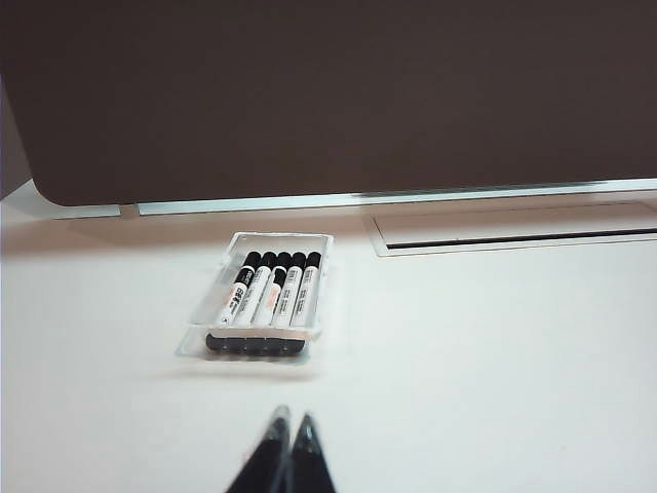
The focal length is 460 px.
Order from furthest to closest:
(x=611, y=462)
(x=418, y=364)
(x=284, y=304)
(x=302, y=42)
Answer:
1. (x=302, y=42)
2. (x=284, y=304)
3. (x=418, y=364)
4. (x=611, y=462)

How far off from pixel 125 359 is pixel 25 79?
35.2 cm

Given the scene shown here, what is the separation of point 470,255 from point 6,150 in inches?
25.98

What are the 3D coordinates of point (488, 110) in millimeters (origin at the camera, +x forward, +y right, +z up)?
(585, 189, 172)

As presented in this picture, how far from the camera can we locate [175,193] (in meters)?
0.596

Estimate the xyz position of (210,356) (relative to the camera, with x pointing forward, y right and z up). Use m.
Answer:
(0.361, -0.098, -0.084)

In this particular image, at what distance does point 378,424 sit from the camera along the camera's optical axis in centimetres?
30.0

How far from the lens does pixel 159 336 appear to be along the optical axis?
1.263ft

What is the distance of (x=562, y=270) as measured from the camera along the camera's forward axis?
1.575 ft

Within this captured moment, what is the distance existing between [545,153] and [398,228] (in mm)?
233

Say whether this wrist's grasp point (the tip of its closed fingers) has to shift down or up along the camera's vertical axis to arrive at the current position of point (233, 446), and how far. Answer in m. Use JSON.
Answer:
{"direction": "down", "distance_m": 0.083}

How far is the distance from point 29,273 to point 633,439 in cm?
54.2

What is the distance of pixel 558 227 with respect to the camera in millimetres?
573

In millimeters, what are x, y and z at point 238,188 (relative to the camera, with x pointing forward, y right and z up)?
(602, -127, 77)

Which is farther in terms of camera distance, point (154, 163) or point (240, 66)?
point (154, 163)

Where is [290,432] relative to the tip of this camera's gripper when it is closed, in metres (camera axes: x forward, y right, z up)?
(0.200, -0.021, -0.079)

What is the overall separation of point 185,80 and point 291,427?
1.322ft

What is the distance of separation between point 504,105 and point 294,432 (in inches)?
18.71

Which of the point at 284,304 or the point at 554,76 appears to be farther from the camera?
the point at 554,76

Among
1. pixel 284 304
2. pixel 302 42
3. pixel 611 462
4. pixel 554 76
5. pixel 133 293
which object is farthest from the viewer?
pixel 554 76

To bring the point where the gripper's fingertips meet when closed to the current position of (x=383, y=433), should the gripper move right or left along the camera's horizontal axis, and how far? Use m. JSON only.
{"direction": "right", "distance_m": 0.038}

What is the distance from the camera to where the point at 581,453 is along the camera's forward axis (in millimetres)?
280

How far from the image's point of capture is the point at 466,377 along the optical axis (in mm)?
339

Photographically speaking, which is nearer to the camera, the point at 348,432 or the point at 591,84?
the point at 348,432

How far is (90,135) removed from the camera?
54.5 cm

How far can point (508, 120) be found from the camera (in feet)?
1.956

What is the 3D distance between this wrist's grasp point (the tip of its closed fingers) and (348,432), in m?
0.216
